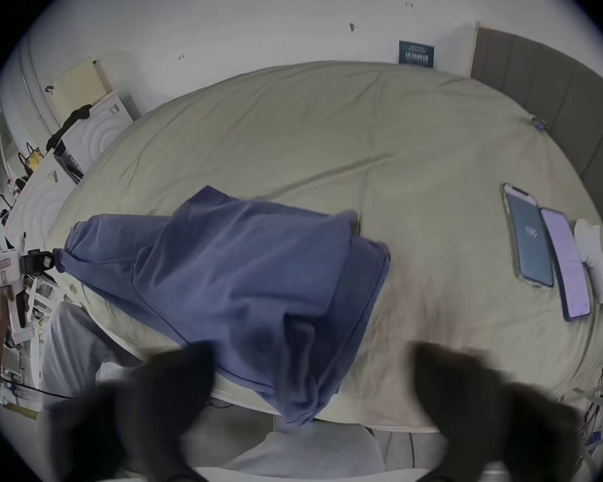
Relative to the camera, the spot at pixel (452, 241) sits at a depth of 17 centimetres.
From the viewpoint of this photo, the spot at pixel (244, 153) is 30 centimetres away.
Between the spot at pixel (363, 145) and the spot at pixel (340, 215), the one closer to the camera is the spot at pixel (340, 215).
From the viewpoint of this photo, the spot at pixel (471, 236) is 17 centimetres away.
